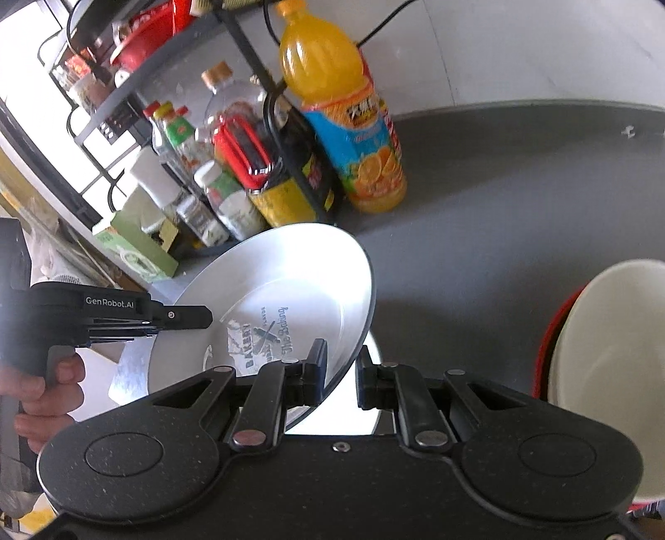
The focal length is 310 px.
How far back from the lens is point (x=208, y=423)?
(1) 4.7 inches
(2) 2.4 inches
(2) 2.4 inches
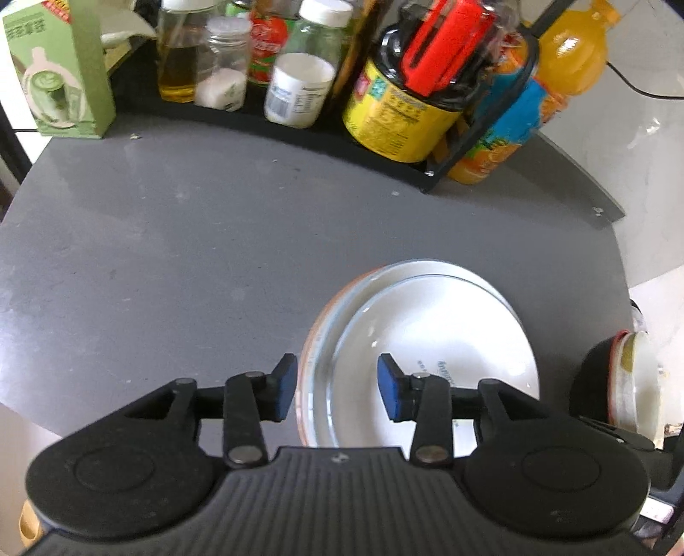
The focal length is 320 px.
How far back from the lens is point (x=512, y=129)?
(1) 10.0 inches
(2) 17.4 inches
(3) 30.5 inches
(1) 10.0 inches
